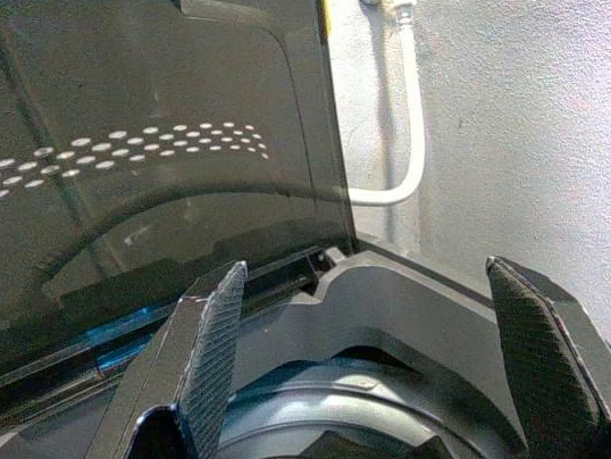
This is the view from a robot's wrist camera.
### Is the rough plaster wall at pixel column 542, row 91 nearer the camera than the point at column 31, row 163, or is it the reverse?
point at column 31, row 163

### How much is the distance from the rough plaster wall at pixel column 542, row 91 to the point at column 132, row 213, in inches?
21.2

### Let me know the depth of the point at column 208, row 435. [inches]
3.2

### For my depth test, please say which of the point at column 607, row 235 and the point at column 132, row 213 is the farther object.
point at column 607, row 235

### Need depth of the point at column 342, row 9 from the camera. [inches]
24.0

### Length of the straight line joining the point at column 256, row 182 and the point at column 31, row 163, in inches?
6.4

